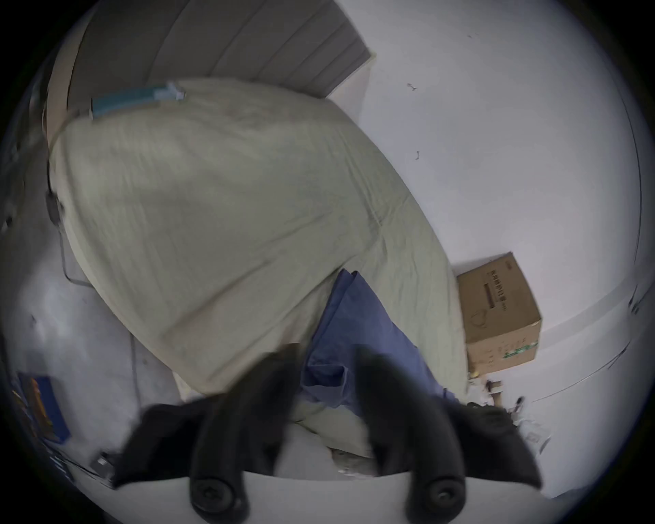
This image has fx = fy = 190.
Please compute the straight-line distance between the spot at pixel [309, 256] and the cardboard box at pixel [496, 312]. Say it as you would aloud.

One hundred twenty centimetres

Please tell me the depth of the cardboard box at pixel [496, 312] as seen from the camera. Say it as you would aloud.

Eighty-three centimetres

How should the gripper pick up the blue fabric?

Pinch a raised fold gently between the fingers and lift slowly, taking care not to grab the sheet underneath.

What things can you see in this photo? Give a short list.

Bed with pale sheet, folded blue cloth, cardboard box, grey headboard, gripper, cables

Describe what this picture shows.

A wide-angle view from a black gripper shows a folded blue cloth on a bed with a pale, wrinkled sheet, with a brown cardboard box beside the bed near a white wall.

